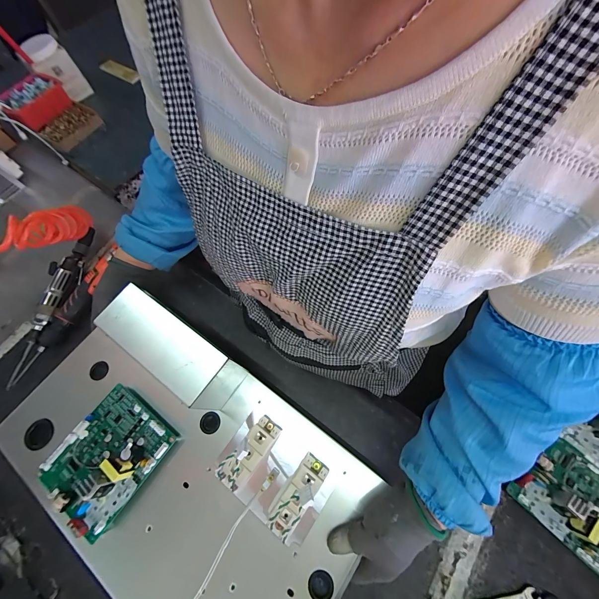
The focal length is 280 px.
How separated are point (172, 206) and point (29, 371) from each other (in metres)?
0.450

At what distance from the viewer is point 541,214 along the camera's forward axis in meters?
0.141

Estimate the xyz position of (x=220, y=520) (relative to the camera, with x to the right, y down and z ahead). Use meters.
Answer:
(-0.104, 0.292, 0.372)

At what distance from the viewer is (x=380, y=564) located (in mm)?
319

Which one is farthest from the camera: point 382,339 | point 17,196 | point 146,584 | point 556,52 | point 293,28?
point 17,196

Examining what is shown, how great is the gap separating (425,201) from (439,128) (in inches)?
1.33

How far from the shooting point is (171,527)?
1.243ft

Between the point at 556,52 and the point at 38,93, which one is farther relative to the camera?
the point at 38,93

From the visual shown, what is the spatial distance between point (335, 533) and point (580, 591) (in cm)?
33.7

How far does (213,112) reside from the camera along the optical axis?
204 millimetres

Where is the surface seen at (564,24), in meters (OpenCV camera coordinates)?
(0.098, -0.102, 0.105)

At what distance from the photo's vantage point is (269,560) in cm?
36.0

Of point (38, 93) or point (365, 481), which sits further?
point (38, 93)

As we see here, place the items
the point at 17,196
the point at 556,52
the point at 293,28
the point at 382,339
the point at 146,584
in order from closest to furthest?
the point at 556,52
the point at 293,28
the point at 382,339
the point at 146,584
the point at 17,196

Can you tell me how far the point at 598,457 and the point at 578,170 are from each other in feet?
1.728

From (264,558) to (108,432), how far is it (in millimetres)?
277

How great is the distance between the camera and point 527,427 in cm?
25.6

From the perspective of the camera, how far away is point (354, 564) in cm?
34.5

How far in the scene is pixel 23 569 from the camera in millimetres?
433

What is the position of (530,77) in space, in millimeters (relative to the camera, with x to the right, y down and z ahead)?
(93, -89, 113)

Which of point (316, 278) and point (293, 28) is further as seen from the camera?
point (316, 278)

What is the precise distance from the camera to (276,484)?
39.8 centimetres

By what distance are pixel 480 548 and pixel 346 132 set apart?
1.810 feet
